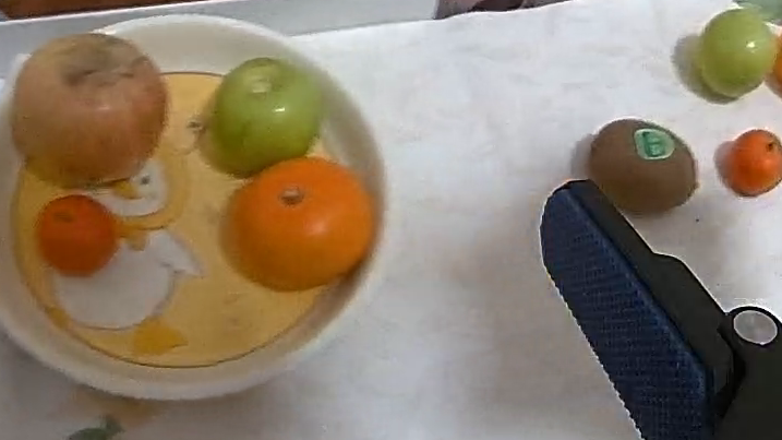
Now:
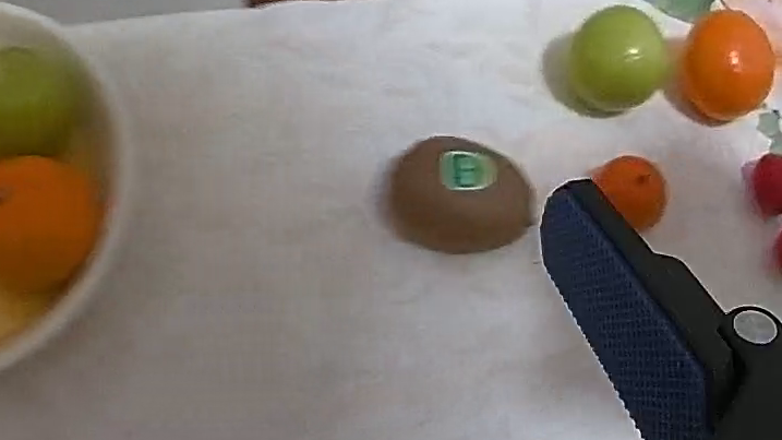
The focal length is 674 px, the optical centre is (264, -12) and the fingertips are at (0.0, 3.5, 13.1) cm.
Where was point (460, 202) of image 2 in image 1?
[652, 170]
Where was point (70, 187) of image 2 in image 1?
[350, 184]
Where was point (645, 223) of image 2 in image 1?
[764, 188]
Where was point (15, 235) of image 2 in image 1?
[304, 232]
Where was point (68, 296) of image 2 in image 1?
[354, 287]
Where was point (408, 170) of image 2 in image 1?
[603, 148]
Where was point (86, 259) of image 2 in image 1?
[370, 250]
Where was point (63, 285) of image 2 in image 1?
[346, 277]
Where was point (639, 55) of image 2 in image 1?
[755, 48]
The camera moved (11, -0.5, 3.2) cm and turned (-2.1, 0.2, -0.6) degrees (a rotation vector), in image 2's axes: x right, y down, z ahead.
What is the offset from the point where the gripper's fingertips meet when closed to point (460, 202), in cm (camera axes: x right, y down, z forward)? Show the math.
Same point in image 1: (652, 170)
Lens distortion: too large to triangulate
Estimated depth ≈ 25.1 cm
Right of the camera ≈ 7.8 cm
Down from the camera ≈ 8.6 cm
Offset = (right, down, depth) − fingertips = (7.8, 8.6, 25.1) − (0.0, 3.5, 13.1) = (7.8, 5.1, 12.0) cm
Would the fingertips close on that exact spot? no
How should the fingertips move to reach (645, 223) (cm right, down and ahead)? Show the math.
Same point in image 1: (764, 188)
Lens distortion: too large to triangulate
Estimated depth ≈ 25.4 cm
Right of the camera ≈ 17.1 cm
Down from the camera ≈ 10.6 cm
Offset = (right, down, depth) − fingertips = (17.1, 10.6, 25.4) − (0.0, 3.5, 13.1) = (17.1, 7.1, 12.3) cm
Would the fingertips close on that exact spot? no
